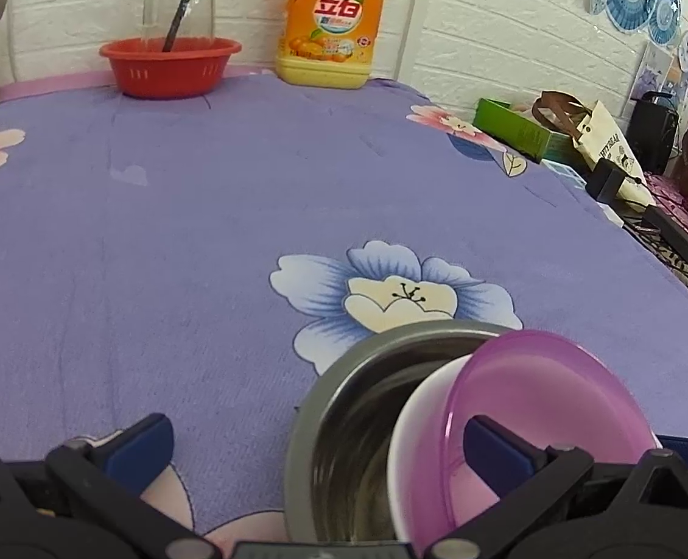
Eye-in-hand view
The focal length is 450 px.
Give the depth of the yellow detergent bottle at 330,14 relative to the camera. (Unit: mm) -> 566 millimetres
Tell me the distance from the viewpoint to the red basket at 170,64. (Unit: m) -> 0.450 metres
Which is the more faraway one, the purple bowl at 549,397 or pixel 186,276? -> pixel 186,276
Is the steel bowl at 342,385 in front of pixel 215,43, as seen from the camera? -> yes
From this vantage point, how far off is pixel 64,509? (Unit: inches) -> 2.9 inches
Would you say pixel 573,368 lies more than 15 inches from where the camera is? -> no
